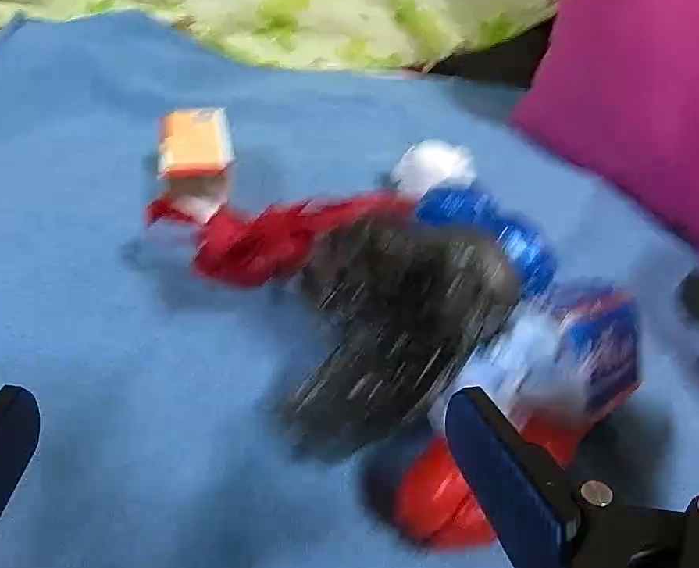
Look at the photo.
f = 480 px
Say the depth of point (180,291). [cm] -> 27.2 centimeters
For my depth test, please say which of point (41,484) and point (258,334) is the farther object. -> Point (258,334)
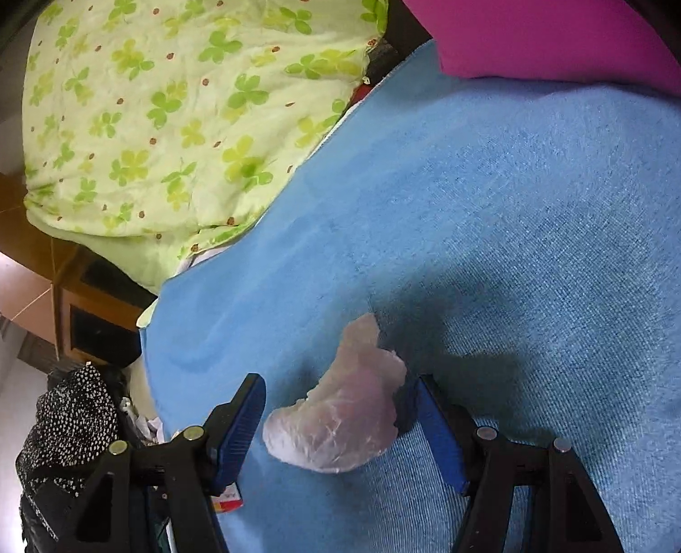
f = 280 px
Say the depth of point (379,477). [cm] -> 10.8 centimeters
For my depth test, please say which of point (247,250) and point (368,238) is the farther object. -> Point (247,250)
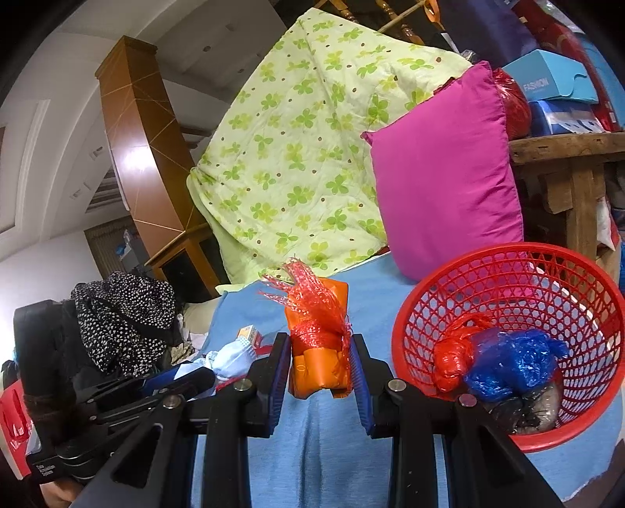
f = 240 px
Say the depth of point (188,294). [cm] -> 125.8 centimeters
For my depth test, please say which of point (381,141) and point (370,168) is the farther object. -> Point (370,168)
